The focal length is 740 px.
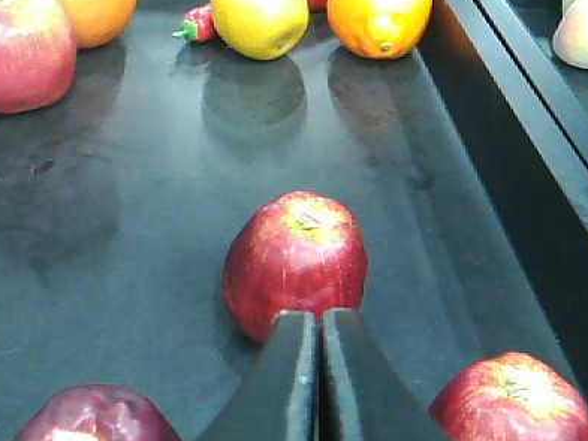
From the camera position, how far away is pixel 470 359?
416mm

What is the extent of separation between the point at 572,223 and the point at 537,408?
0.156 meters

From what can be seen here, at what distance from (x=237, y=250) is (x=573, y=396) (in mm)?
174

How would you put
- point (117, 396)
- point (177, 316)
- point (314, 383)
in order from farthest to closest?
1. point (177, 316)
2. point (117, 396)
3. point (314, 383)

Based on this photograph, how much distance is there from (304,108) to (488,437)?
0.367 meters

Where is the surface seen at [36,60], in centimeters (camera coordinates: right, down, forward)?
(-17.9, -11.2, 51.7)

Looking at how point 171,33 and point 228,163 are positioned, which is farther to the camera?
point 171,33

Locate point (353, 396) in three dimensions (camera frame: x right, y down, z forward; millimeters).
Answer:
(7, 21, 90)

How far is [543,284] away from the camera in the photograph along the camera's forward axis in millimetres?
450

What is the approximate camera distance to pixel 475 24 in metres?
0.599

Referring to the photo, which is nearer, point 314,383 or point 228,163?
point 314,383

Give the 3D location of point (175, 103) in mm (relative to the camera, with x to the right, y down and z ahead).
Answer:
(-95, -94, 593)

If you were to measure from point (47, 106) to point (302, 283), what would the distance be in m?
0.308

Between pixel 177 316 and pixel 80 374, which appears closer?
pixel 80 374

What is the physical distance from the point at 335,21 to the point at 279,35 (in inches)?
2.67

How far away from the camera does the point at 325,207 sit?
14.96 inches

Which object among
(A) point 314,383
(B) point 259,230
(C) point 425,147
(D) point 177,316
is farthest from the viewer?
(C) point 425,147

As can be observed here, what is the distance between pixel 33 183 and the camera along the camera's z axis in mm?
500

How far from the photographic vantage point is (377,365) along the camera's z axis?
99mm

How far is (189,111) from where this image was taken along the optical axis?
58.7 cm

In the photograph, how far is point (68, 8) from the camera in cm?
59.0

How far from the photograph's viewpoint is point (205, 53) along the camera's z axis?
0.665 meters

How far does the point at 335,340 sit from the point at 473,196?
44.7 cm
